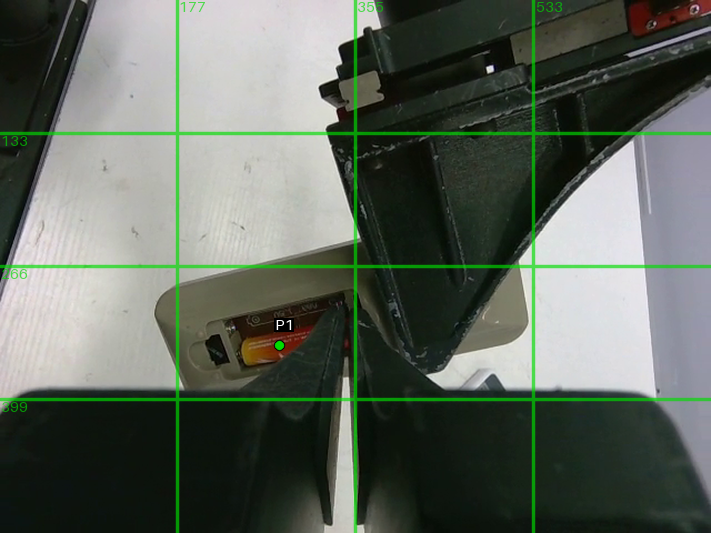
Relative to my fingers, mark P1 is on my left.
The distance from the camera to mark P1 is 152 mm.
